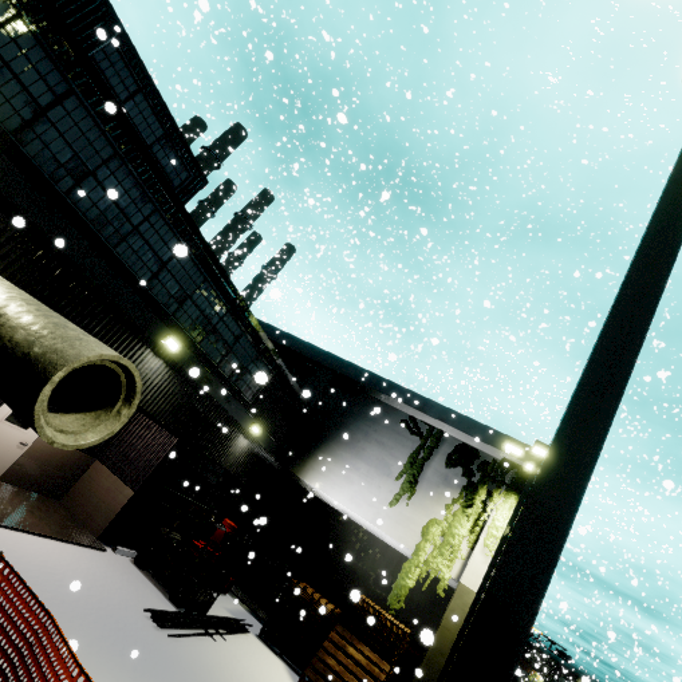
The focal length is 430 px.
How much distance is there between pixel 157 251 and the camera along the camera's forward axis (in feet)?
34.5

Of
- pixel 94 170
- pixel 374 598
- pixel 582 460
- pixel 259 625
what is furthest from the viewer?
pixel 374 598

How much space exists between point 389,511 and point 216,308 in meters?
10.9

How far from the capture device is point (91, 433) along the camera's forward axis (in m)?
4.58

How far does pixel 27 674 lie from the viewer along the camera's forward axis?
4516 mm

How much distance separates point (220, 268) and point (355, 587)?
16121mm

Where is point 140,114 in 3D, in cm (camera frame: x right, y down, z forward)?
(-555, -626, 1198)

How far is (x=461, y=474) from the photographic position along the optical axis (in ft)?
57.9

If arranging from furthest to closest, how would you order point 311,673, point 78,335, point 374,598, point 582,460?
point 374,598 → point 311,673 → point 78,335 → point 582,460

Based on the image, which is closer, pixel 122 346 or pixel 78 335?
pixel 78 335

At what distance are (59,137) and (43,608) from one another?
25.4 feet

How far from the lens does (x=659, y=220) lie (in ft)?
7.70

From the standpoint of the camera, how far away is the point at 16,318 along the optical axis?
15.2ft

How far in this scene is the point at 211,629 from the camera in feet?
37.3

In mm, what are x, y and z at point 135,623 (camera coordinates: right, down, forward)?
(-4388, 6076, 9126)

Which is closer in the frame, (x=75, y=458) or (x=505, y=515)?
(x=75, y=458)

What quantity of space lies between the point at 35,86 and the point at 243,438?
11911mm

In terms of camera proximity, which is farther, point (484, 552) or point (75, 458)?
point (484, 552)

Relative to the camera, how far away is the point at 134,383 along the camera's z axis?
15.5 ft

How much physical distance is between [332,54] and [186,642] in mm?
13190

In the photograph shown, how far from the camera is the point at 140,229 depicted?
9.95 metres

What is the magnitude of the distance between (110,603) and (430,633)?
760 cm

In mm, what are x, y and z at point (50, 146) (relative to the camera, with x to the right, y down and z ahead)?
(-5337, -3566, 7957)
